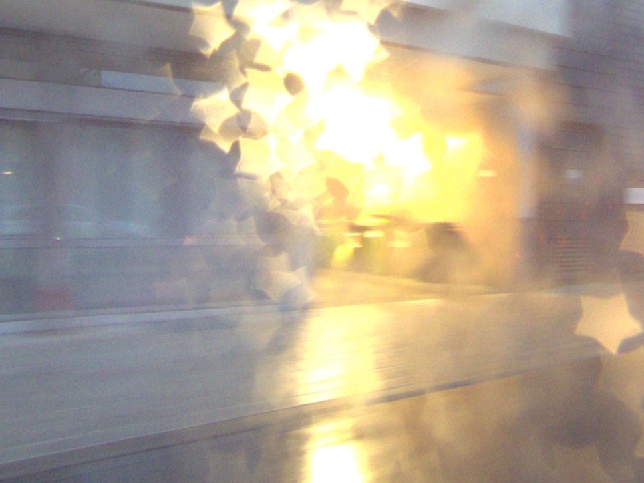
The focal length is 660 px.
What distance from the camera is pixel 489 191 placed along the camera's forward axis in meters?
11.5

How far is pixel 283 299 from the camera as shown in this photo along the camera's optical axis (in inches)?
339

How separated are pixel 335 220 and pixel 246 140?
19.6 ft

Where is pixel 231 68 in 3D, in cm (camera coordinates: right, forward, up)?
(-119, 836, 217)

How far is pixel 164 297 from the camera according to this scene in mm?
7799

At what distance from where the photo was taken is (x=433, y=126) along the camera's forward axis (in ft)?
40.8

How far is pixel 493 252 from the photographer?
1144 centimetres

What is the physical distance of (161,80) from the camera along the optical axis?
7769 mm

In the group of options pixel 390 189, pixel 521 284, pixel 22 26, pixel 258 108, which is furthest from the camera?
pixel 390 189

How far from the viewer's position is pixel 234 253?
8.48 metres

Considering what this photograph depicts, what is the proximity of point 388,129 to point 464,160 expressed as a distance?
2153 millimetres

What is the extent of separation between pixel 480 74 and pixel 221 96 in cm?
396

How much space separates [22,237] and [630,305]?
316 inches

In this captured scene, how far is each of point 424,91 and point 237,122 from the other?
432 centimetres

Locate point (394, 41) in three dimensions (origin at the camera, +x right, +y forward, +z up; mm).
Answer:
(814, 7503, 2199)

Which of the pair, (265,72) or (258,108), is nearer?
(258,108)

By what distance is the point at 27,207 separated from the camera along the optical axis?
6750mm

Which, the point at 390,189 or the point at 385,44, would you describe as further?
the point at 390,189

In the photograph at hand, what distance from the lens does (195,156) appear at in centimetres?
813

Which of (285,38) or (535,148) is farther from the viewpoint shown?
(535,148)

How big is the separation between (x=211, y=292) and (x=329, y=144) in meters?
7.68

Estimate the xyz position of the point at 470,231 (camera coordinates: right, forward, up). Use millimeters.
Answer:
(2554, 11825, 185)

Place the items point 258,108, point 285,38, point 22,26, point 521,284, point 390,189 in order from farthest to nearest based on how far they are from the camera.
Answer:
point 390,189 → point 521,284 → point 258,108 → point 285,38 → point 22,26
